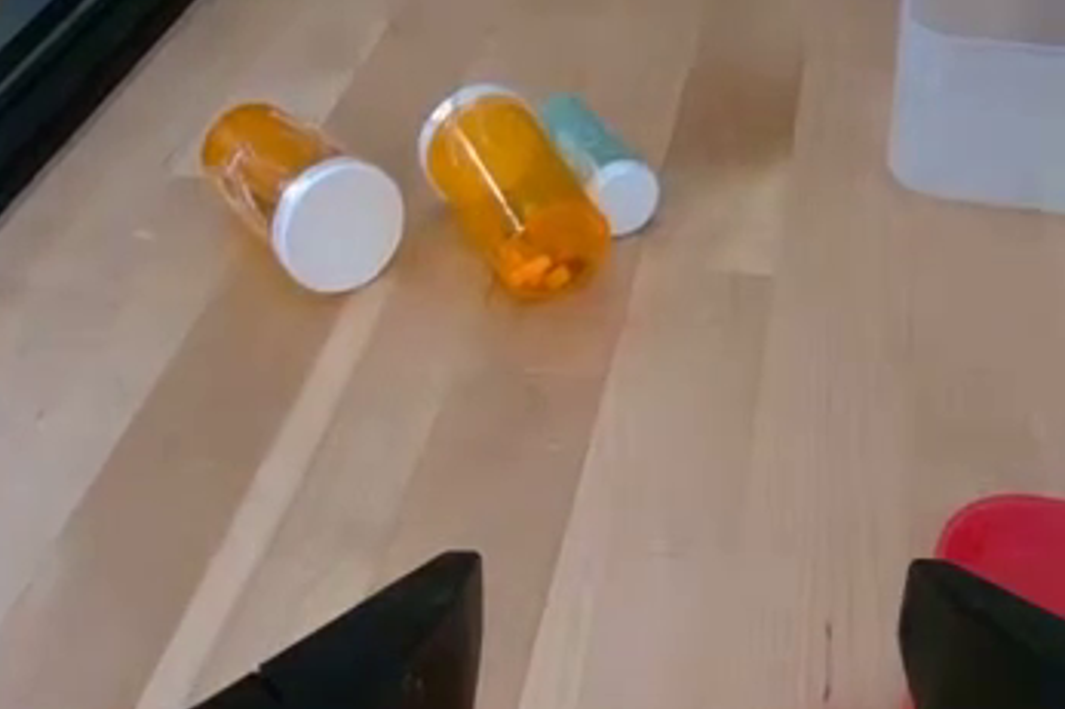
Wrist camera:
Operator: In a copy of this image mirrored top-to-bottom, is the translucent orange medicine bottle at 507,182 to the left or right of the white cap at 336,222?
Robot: right
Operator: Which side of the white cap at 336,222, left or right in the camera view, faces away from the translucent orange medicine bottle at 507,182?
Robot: left
